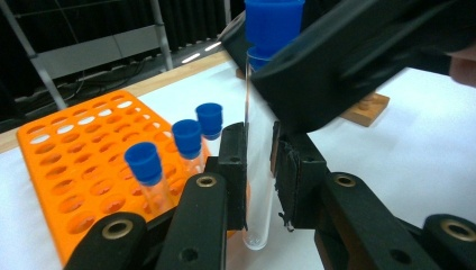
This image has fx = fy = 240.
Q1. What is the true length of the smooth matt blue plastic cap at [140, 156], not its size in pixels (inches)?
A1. 0.9

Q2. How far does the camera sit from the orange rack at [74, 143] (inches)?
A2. 9.4

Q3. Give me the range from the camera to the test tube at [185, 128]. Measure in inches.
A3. 5.3

